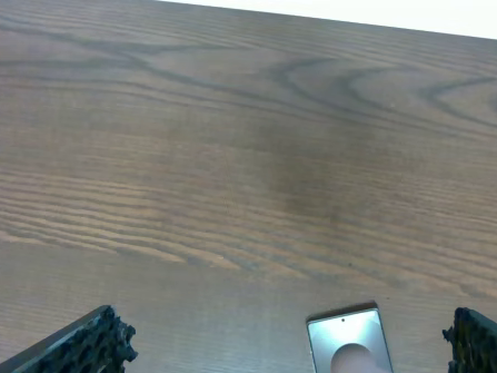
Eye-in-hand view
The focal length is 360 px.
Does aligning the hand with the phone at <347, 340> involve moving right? yes
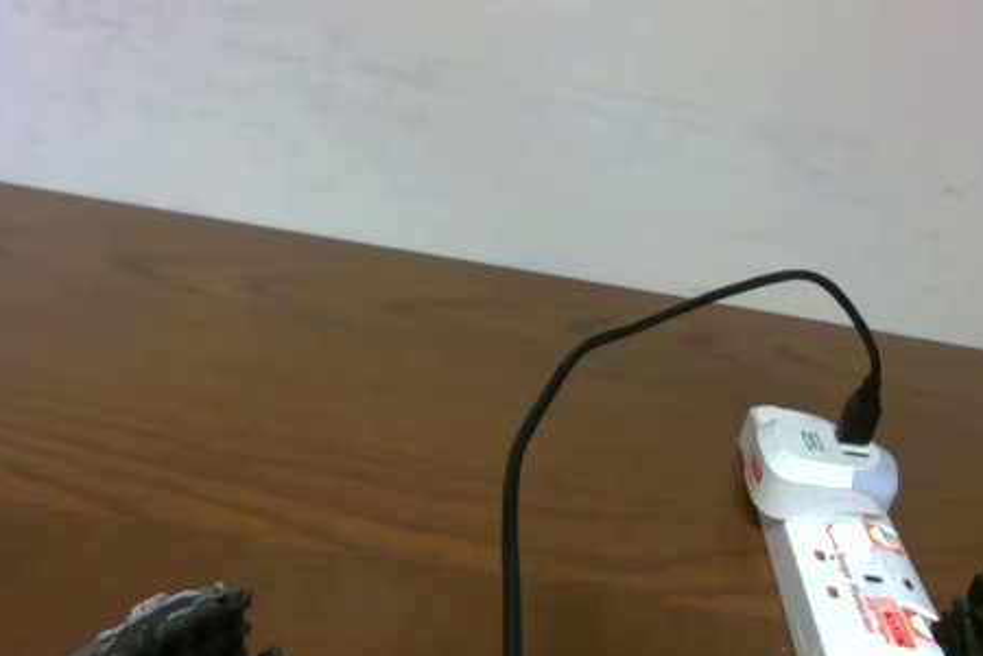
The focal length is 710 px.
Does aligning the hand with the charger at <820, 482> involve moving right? yes
